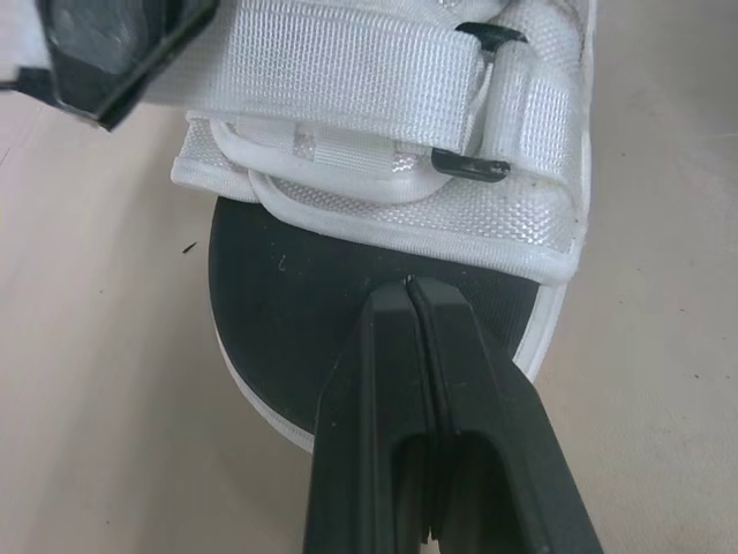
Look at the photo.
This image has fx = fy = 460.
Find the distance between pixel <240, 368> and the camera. 4.1 inches
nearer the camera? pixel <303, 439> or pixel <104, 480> pixel <303, 439>
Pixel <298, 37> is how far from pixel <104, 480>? 4.8 inches
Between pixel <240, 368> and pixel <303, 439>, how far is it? 0.8 inches
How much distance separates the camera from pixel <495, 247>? 3.6 inches
